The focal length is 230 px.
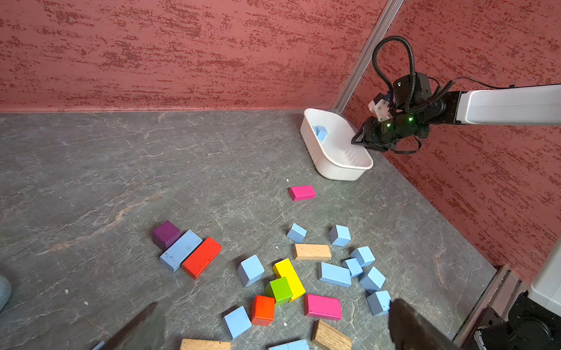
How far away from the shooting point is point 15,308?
256 millimetres

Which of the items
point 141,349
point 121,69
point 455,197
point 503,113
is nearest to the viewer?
point 141,349

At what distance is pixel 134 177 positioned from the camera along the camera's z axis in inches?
16.74

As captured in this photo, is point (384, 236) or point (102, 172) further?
point (384, 236)

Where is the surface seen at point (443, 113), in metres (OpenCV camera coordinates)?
(0.330, -0.116, 0.473)

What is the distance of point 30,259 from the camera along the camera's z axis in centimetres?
29.1

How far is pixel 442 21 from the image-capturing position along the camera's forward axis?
2.235 feet

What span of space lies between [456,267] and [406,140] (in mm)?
408

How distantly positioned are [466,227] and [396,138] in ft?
1.264

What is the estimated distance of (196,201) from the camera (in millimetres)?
436

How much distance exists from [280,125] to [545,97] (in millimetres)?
552

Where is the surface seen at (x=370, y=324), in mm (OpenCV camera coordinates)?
(156, 246, 393)

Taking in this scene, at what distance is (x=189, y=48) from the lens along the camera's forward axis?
533 millimetres

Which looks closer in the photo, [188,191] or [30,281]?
[30,281]

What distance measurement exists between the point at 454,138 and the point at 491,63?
0.628 feet

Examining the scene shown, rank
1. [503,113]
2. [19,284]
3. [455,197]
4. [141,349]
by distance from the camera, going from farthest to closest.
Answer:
[455,197]
[503,113]
[19,284]
[141,349]

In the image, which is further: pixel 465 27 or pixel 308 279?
pixel 465 27

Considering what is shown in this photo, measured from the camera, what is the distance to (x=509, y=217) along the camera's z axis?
2.046ft

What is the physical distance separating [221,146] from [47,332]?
41.0 cm

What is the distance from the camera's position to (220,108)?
2.248 feet

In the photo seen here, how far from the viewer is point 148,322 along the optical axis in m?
0.082

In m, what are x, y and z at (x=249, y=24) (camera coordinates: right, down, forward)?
(-0.076, -0.343, 0.566)

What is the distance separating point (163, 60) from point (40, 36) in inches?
7.77
